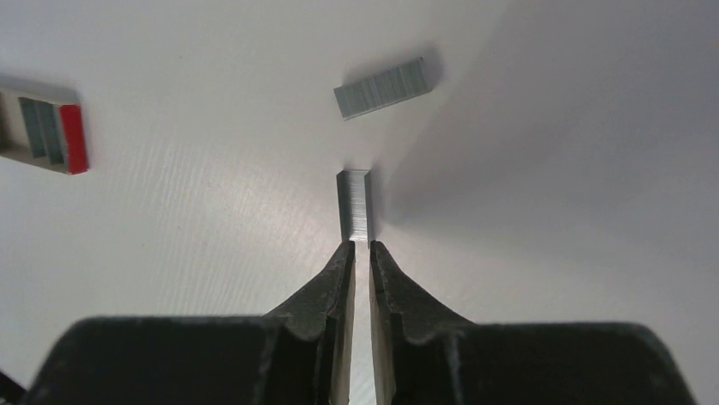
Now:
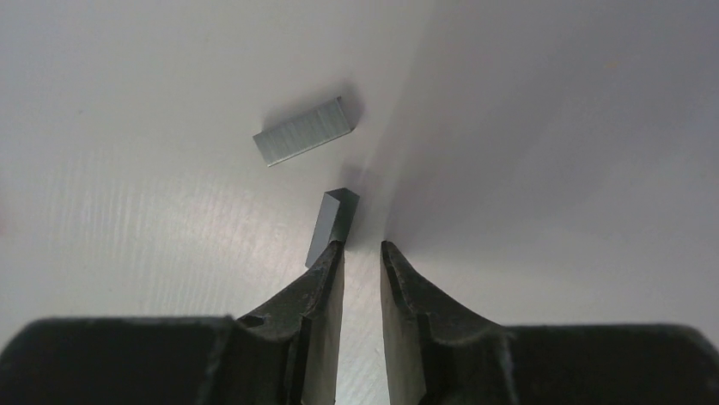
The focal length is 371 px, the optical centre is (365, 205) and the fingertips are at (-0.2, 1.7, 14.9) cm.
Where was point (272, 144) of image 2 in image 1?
[351, 98]
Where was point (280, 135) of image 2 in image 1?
[360, 90]
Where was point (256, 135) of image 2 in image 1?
[337, 88]
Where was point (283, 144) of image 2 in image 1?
[361, 98]
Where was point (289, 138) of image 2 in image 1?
[369, 94]
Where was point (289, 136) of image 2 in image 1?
[369, 91]
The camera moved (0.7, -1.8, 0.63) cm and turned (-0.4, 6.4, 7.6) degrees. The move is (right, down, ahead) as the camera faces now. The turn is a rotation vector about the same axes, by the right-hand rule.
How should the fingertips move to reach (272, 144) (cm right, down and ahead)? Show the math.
Match in image 1: (351, 98)
Lens distortion: small
Without the rotation = (351, 98) rotated by (0.4, -6.4, -7.6) degrees = (295, 99)
Parallax in y = 99 - 144 = -45 px
Pixels from centre = 99 - 205 = -106 px
Depth = (focal length × move down - pixels from centre × move ahead) / parallax = (371 × (-1.8) - (-106) × 0.63) / (-45) = (-667.8 - (-66.78)) / (-45) = -601.02 / (-45) = 13.4 cm
Right of the camera = (x - centre x) × depth / focal length = (272 - 365) × 13.4 / 371 = -3.4 cm
Down from the camera = (y - centre y) × depth / focal length = (144 - 205) × 13.4 / 371 = -2.2 cm
From the fingertips = (right, down, depth) - fingertips = (-3.4, -2.2, 13.4) - (-0.2, 1.7, 14.9) = (-3.2, -3.9, -1.5) cm
Between the fingers? no
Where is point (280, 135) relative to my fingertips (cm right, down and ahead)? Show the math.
Match in image 1: (360, 90)
Lens distortion: small
Without the rotation = (360, 90) rotated by (0.4, -6.4, -7.6) degrees = (303, 90)
Parallax in y = 90 - 135 = -45 px
Pixels from centre = 90 - 205 = -115 px
Depth = (focal length × move down - pixels from centre × move ahead) / parallax = (371 × (-1.8) - (-115) × 0.63) / (-45) = (-667.8 - (-72.45)) / (-45) = -595.35 / (-45) = 13.2 cm
Right of the camera = (x - centre x) × depth / focal length = (280 - 365) × 13.2 / 371 = -3.0 cm
Down from the camera = (y - centre y) × depth / focal length = (135 - 205) × 13.2 / 371 = -2.5 cm
From the fingertips = (right, down, depth) - fingertips = (-3.0, -2.5, 13.2) - (-0.2, 1.7, 14.9) = (-2.8, -4.2, -1.7) cm
Between the fingers? no
